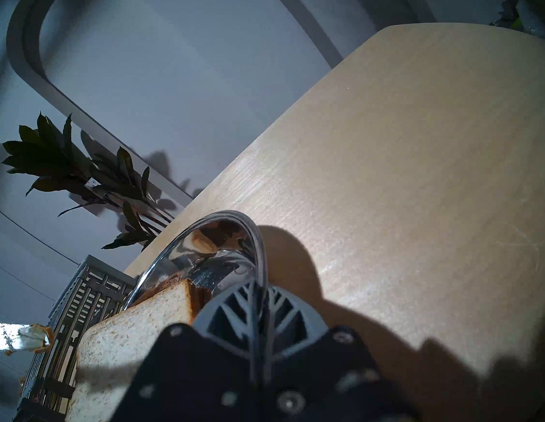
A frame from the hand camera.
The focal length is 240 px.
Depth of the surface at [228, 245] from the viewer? 17.3 centimetres
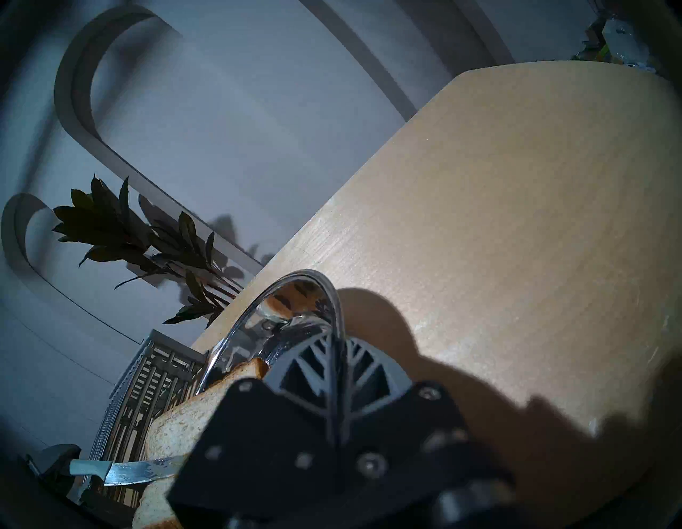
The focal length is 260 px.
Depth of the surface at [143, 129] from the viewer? 131.4 centimetres
